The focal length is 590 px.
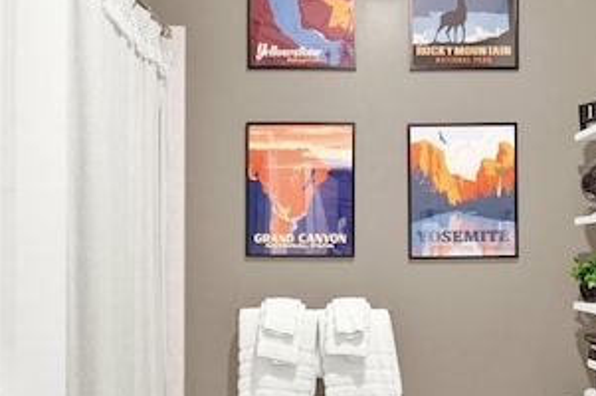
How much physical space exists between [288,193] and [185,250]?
0.47m

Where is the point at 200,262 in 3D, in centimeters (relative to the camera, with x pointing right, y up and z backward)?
(-38, -26, -234)

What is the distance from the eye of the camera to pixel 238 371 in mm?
2249

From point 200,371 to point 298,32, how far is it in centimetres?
140

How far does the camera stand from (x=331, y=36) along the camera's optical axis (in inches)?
95.0

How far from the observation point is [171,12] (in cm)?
246

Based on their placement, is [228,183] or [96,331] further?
[228,183]

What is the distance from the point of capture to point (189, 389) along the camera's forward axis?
7.47 ft

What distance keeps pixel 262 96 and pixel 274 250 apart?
2.02 feet

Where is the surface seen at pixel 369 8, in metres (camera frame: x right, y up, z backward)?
(0.29, 0.74, -2.42)

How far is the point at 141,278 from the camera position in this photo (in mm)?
1933

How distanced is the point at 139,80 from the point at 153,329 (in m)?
0.85

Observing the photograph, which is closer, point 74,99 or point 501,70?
point 74,99

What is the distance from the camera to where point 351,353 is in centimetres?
205

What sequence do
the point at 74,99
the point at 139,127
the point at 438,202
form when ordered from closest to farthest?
the point at 74,99, the point at 139,127, the point at 438,202

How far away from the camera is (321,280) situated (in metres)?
2.31

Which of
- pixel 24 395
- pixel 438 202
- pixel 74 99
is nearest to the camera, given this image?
pixel 24 395

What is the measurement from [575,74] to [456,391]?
4.43ft

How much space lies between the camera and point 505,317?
7.44ft

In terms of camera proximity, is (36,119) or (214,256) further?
(214,256)

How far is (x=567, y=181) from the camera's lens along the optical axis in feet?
7.56

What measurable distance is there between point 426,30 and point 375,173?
0.60 m

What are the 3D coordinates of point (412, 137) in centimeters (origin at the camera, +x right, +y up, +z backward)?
(46, 23, -236)
